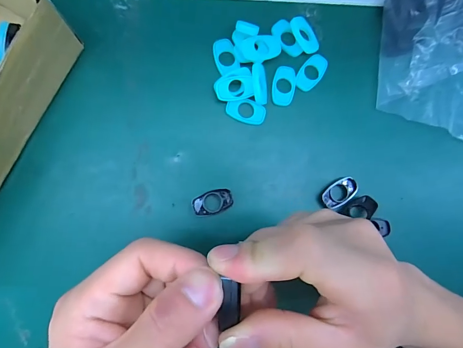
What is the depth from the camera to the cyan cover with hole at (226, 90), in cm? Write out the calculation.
Opposite edges: (214, 90), (252, 84)
Actual size across the view ≈ 3.1 cm
Size in pixels = √((252 - 214)² + (90 - 84)²) = 38 px
Focal length ≈ 310 px
Distance from the camera = focal length × actual size / size in pixels = 310 × 3.1 / 38 = 25.3 cm
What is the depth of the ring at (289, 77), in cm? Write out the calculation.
Opposite edges: (286, 66), (281, 106)
Actual size across the view ≈ 3.3 cm
Size in pixels = √((286 - 281)² + (106 - 66)²) = 40 px
Distance from the camera = focal length × actual size / size in pixels = 310 × 3.3 / 40 = 25.6 cm
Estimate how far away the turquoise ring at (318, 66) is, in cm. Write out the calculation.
Opposite edges: (323, 56), (299, 88)
Actual size across the view ≈ 3.4 cm
Size in pixels = √((323 - 299)² + (88 - 56)²) = 40 px
Distance from the camera = focal length × actual size / size in pixels = 310 × 3.4 / 40 = 26.4 cm
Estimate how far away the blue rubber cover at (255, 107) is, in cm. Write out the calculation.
Opposite edges: (226, 104), (265, 117)
Actual size across the view ≈ 3.3 cm
Size in pixels = √((265 - 226)² + (117 - 104)²) = 41 px
Distance from the camera = focal length × actual size / size in pixels = 310 × 3.3 / 41 = 25.0 cm
